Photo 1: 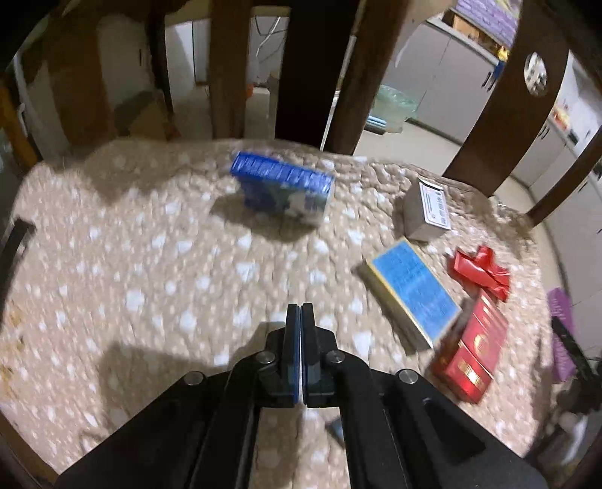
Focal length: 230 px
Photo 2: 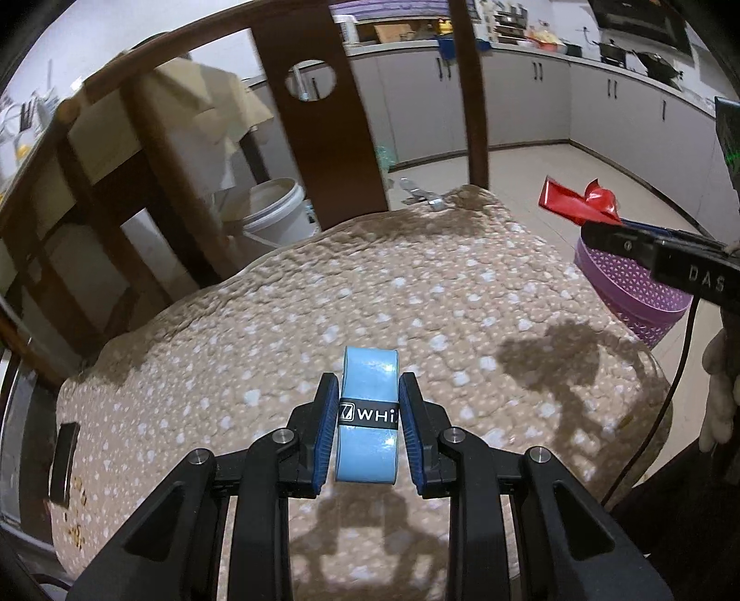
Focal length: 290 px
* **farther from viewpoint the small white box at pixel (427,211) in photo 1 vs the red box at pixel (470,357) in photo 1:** the small white box
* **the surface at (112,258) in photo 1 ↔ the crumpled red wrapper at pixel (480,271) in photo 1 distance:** 347 mm
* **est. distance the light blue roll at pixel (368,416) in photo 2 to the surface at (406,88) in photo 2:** 1577 mm
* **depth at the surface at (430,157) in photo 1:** 1054 mm
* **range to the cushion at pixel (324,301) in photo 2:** 302 mm
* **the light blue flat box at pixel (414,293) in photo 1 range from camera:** 156 mm
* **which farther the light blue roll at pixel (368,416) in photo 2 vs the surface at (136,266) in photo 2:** the surface at (136,266) in photo 2
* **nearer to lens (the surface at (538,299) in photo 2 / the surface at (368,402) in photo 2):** the surface at (368,402) in photo 2
